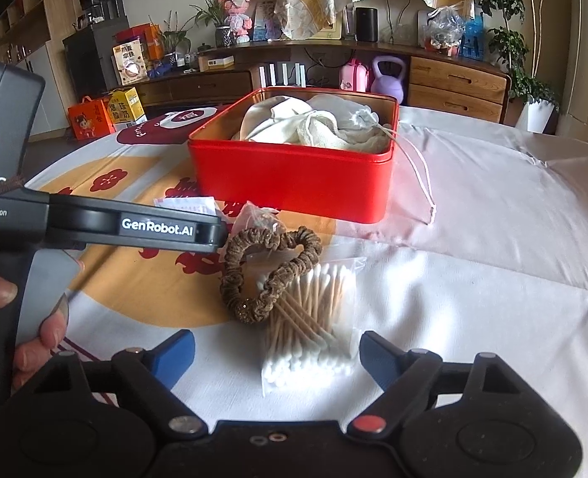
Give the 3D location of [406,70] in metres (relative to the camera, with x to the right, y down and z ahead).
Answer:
(0.553, -0.823, 1.289)

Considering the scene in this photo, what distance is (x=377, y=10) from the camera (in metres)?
1.309

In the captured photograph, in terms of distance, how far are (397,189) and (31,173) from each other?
259.1cm

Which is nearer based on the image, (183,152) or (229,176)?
(229,176)

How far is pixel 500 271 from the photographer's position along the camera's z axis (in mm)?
194

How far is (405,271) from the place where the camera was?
0.653 ft

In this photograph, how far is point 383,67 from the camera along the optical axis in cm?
136.1

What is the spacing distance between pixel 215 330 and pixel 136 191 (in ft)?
0.712

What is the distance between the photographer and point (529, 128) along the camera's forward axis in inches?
46.15

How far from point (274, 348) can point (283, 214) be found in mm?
137

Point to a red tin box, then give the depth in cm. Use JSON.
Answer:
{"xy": [290, 182], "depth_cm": 24.7}

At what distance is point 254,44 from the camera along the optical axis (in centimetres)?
147.0

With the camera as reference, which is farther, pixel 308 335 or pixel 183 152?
pixel 183 152

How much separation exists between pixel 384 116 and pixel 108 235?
1.084ft

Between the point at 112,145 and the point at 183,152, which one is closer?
the point at 183,152

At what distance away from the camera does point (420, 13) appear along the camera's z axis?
1272mm

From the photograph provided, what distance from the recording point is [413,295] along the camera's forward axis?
0.187 metres

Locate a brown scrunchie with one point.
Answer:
[269,270]

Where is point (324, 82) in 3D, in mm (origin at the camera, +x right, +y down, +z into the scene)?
(189, -950, 1714)

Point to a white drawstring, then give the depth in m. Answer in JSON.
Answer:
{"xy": [419, 173], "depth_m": 0.308}
